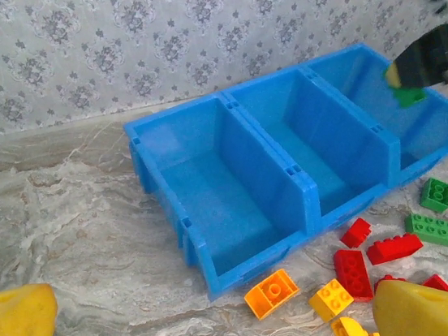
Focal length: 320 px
* **left or right from the jaws to the square yellow brick at (333, 298):** right
* **the blue bin at (259, 165) L-R distance from jaws (millimetres; count left as positive):** -64
* **remaining gripper advance to the square yellow brick at (333, 298) (millimetres):** 209
* **the blue bin at (259, 165) distance along gripper axis (millimetres):** 332
